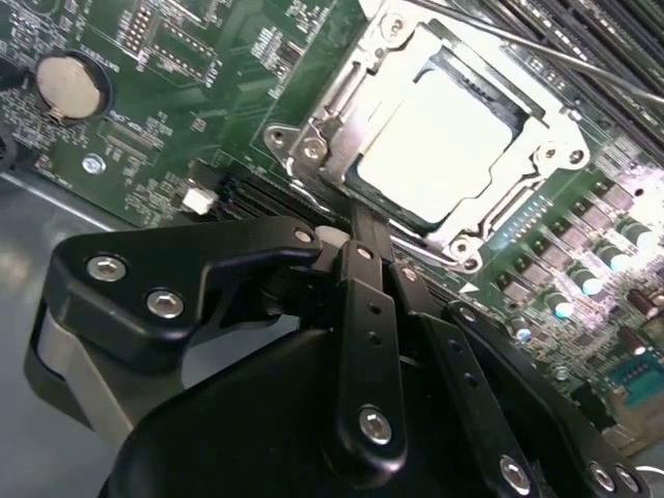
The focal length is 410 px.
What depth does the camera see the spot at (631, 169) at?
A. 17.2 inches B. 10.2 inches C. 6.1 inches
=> C
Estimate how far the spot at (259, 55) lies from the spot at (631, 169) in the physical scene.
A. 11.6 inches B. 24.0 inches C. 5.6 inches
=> C
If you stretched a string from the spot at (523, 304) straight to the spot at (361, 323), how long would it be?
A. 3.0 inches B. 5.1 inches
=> B
